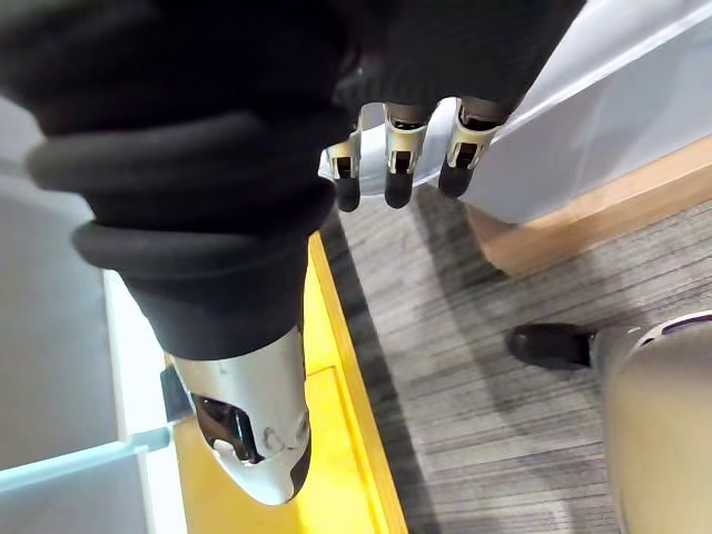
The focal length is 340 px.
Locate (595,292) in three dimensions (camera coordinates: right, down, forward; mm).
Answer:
(394, 21, 534)

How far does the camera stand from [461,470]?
61.4 cm

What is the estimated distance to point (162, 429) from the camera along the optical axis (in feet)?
3.409

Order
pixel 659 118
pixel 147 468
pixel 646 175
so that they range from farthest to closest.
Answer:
1. pixel 147 468
2. pixel 646 175
3. pixel 659 118

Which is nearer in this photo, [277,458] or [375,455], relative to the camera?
[277,458]

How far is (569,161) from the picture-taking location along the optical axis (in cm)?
27.5

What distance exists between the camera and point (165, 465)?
0.988 meters

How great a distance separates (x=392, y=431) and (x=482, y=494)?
19.0 centimetres

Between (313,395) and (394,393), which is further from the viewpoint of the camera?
(394,393)

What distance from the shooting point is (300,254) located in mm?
64

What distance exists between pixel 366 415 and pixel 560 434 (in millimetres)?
312

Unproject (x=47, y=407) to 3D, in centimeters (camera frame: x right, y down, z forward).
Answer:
(-74.4, 31.9, 81.8)

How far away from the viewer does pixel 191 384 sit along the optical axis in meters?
0.069

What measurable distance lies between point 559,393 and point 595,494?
0.500 ft

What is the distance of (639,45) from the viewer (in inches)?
5.53

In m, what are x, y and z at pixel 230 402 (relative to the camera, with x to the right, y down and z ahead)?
(-0.024, 0.025, 0.069)

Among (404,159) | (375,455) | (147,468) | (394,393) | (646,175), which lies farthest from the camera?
(147,468)

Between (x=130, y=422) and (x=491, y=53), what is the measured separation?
1212 mm

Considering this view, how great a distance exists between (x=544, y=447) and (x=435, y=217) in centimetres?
45.2

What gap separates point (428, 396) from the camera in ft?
2.173

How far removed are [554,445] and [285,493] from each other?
24.11 inches

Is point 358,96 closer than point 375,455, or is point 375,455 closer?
point 358,96

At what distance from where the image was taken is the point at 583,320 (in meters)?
0.539
